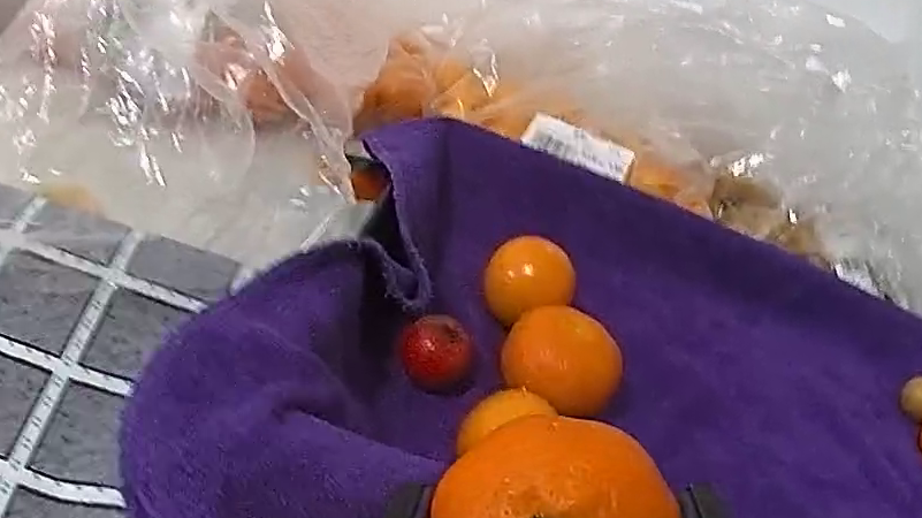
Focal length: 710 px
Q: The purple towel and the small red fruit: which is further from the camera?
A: The purple towel
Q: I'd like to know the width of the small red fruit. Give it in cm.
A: 2.3 centimetres
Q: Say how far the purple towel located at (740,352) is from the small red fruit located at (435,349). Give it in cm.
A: 15.8 centimetres
